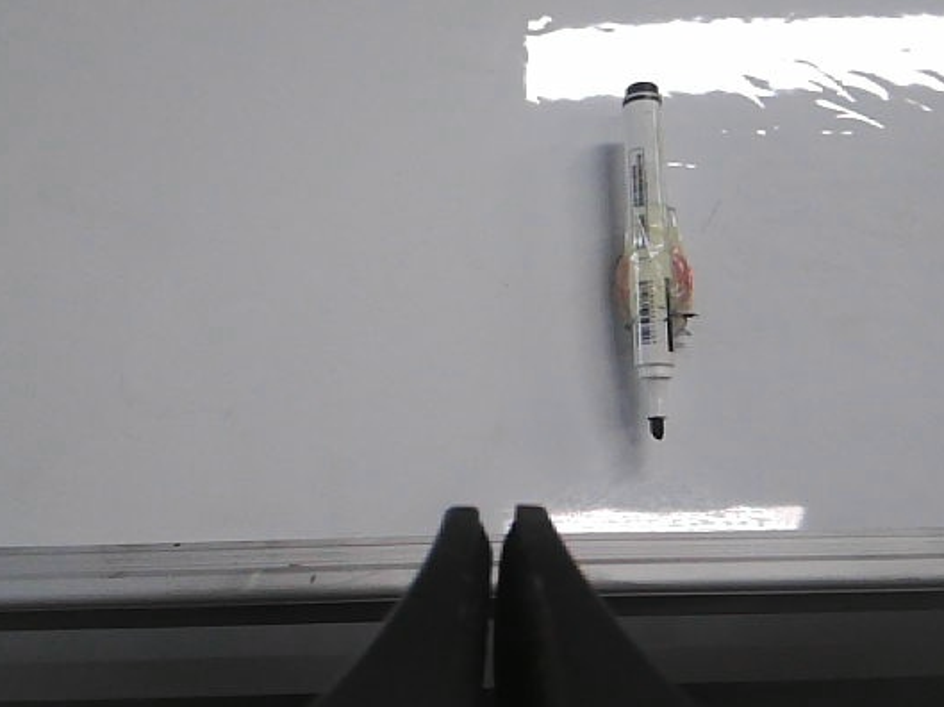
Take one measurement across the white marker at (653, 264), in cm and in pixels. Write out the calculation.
Physical size ≈ 13.4 cm
Endpoints: (646, 82), (661, 437)
Apparent size = √((661 − 646)² + (437 − 82)²) = 355 px
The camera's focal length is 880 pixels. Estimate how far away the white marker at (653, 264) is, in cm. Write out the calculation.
Distance = focal length × physical size ÷ apparent size = 880 × 13.4 ÷ 355 = 33.2 cm
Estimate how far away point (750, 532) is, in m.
0.322
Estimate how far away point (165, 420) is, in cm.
32.0
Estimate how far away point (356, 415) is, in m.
0.325
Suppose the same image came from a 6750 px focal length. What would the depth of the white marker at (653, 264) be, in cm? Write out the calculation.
Distance = focal length × physical size ÷ apparent size = 6750 × 13.4 ÷ 355 = 254.8 cm
